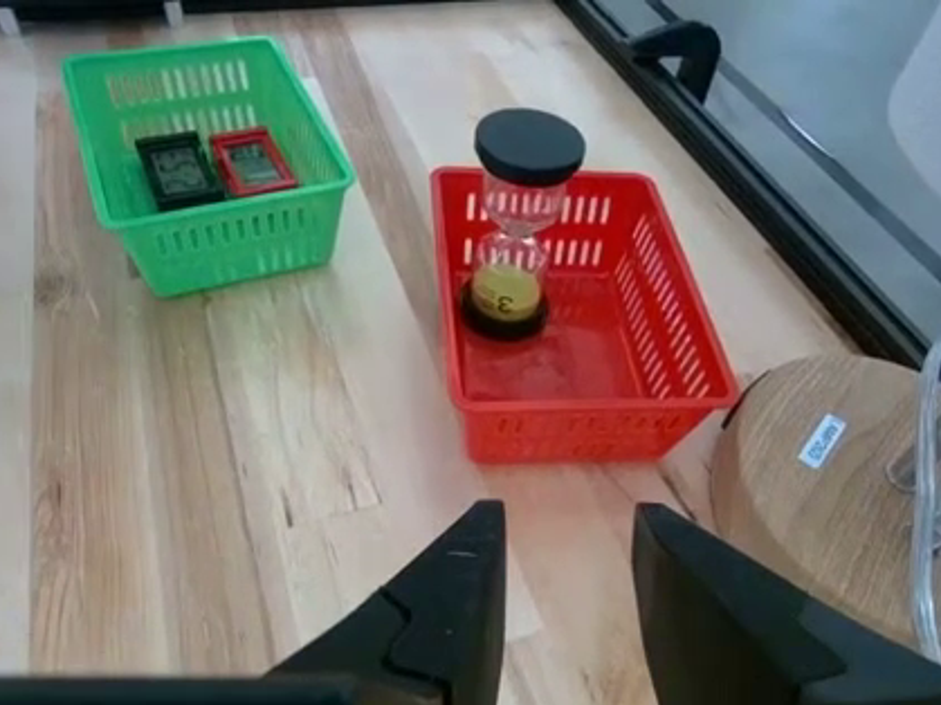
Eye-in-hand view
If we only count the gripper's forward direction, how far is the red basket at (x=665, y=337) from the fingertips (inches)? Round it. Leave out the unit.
9
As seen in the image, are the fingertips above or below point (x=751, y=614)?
above
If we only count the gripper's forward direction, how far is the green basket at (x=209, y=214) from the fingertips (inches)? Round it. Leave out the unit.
9
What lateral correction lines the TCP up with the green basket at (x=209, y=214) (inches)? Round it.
5 left
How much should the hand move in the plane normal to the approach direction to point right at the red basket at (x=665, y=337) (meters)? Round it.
0.07 right, then 0.03 down
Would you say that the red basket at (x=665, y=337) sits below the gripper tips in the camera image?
no
